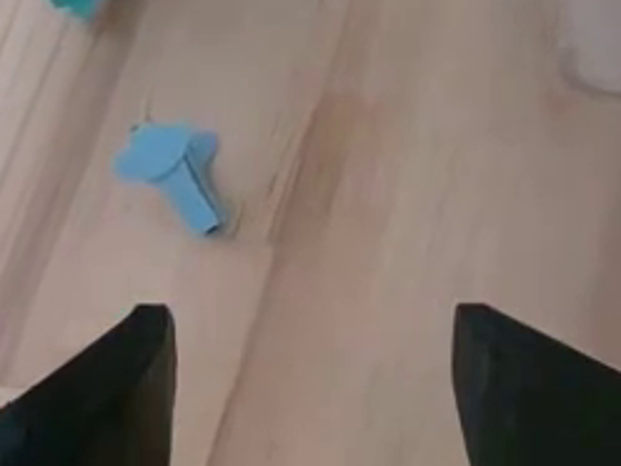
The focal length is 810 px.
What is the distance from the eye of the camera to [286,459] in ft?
1.032

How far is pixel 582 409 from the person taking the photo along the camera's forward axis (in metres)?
0.077

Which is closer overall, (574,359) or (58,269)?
(574,359)

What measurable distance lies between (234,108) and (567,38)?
14.6 cm

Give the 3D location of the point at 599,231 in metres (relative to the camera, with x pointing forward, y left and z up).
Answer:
(0.303, -0.104, 0.001)

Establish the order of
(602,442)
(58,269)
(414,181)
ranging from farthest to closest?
(58,269) > (414,181) > (602,442)

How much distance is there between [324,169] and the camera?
1.142ft

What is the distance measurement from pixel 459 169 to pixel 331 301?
7.3 cm

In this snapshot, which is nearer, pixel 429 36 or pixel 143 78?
pixel 429 36

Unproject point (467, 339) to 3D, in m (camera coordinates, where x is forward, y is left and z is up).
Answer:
(0.104, -0.019, -0.013)

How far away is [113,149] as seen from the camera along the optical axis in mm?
390

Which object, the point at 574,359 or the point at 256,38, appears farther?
the point at 256,38

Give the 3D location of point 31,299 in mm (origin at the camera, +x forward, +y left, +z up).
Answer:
(379, 134, -32)

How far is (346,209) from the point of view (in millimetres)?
338

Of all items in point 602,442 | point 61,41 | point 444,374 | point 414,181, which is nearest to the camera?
point 602,442

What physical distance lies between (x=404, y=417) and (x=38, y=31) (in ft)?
0.946

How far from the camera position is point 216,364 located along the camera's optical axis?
337mm

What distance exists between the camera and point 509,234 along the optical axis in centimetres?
31.3

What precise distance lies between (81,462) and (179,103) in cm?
33.4

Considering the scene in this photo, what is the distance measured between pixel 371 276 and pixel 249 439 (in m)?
0.080

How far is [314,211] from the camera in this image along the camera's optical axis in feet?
1.127

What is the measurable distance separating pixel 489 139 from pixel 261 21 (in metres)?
0.127

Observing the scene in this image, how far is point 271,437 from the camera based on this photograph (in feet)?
1.047
